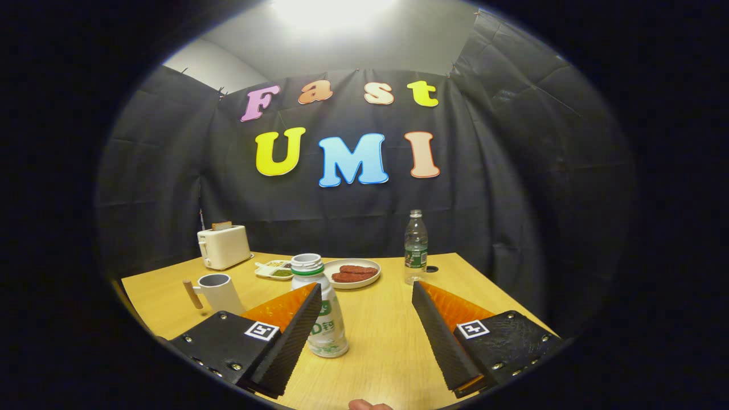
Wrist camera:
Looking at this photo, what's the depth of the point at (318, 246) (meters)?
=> 0.96 m.
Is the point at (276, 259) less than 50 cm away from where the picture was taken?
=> Nope.
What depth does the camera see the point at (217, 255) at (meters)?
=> 0.55 m.
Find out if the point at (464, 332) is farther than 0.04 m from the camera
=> Yep.
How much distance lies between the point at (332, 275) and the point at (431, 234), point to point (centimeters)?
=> 60 cm.
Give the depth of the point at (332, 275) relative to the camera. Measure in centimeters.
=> 53 cm.
